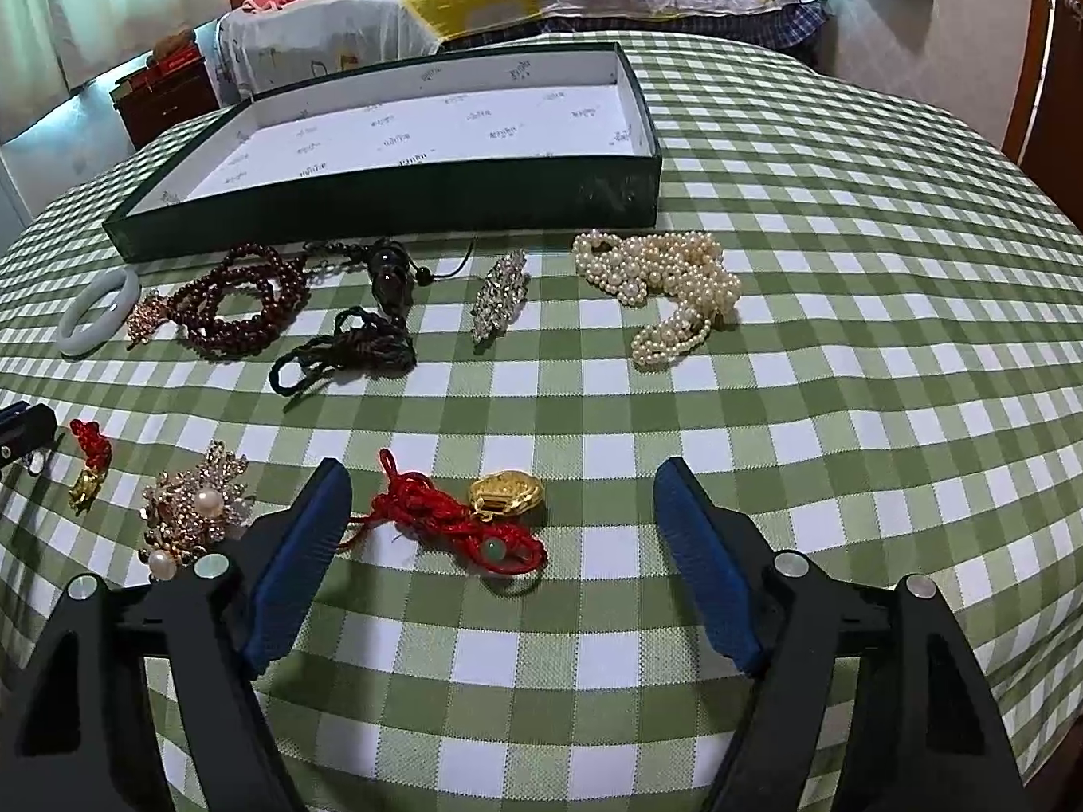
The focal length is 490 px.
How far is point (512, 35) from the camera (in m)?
0.637
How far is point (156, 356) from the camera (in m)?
0.188
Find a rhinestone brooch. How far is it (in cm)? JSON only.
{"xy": [500, 297], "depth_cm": 17.4}
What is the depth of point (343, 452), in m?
0.143
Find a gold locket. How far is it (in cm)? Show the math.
Location: (508, 494)
Edges: (468, 498), (544, 490)
Span in the image = sqrt((544 - 468)^2 + (498 - 490)^2) = 76 px
True span: about 2.0 cm
Depth = focal length * true span / span in the image = 490 * 2.0 / 76 = 12.9 cm
